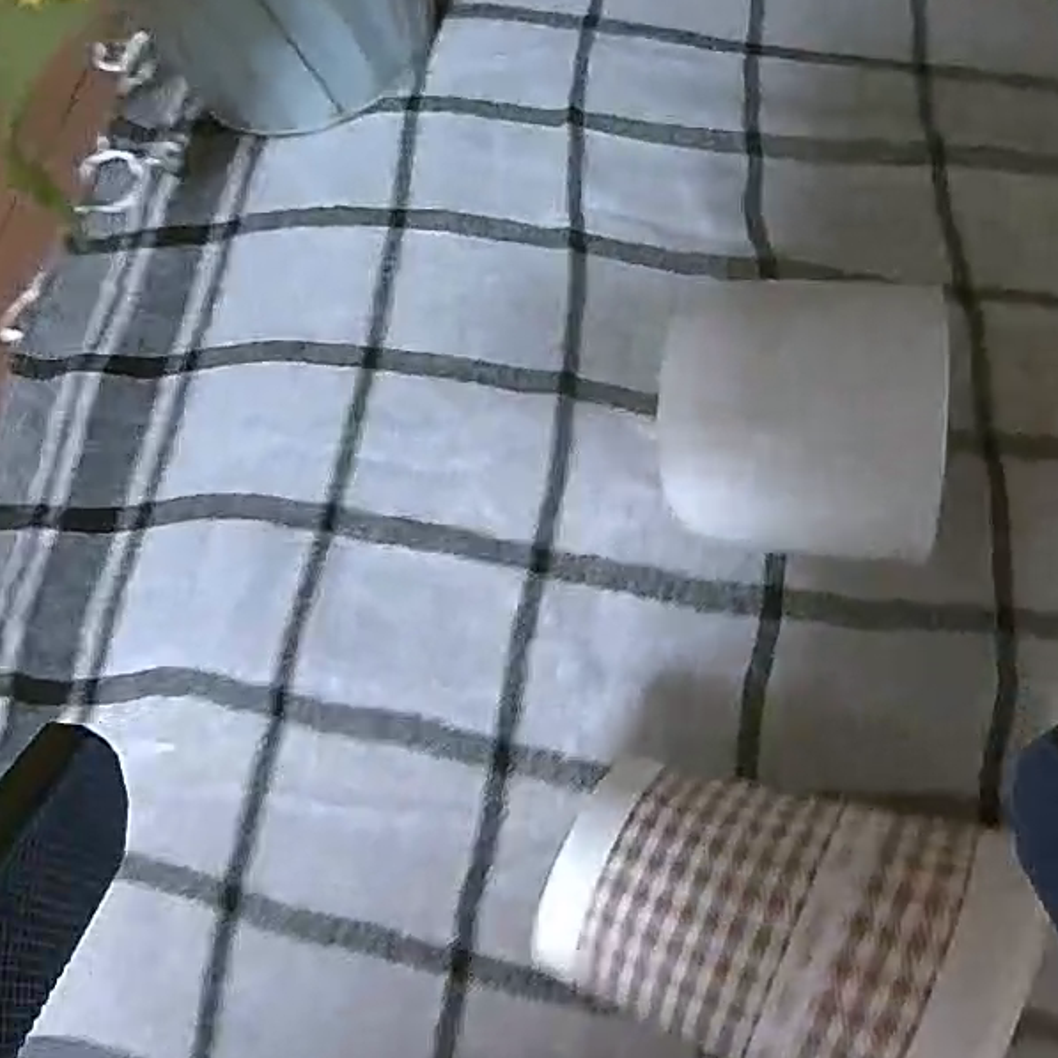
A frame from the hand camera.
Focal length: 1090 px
**Question:** The plain white cup @ column 803, row 399 would fall on which page of a book spread, left or right, if the image is printed mirrored?
**Answer:** left

**Question:** To drag the checked paper cup @ column 842, row 952 away from the centre of the photo, which way should it be pulled, right or left?
**Answer:** right

**Question:** Would tapping the checked paper cup @ column 842, row 952 from the left move it closer to the middle of the image?
**Answer:** no

**Question:** Is it false that the plain white cup @ column 803, row 399 sits right of the photo's centre?
**Answer:** no

